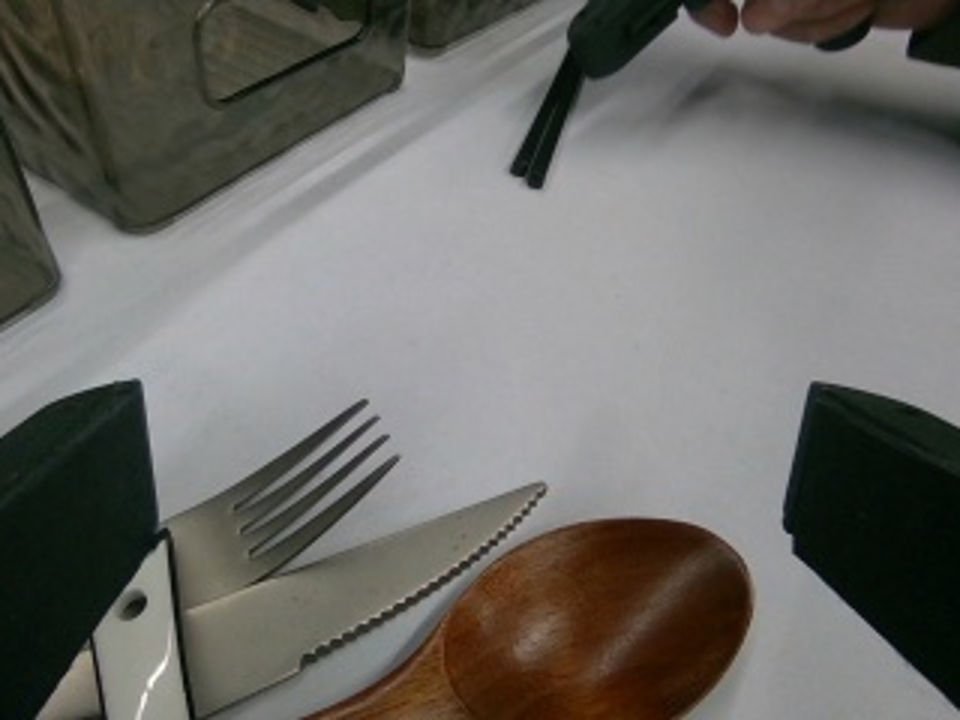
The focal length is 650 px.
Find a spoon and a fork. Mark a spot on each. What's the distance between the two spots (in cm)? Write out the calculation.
Spoon: pixel (595, 631), depth: about 13.0 cm
Fork: pixel (235, 544), depth: about 14.2 cm
Offset in the image plane: about 7.7 cm
Depth offset = 14.2 - 13.0 = 1.2 cm
Distance = sqrt(offset in the image plane^2 + depth offset^2) = sqrt(7.7^2 + 1.2^2) = 7.8 cm
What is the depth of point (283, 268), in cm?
20.5
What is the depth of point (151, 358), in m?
0.18
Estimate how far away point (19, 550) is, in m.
0.06
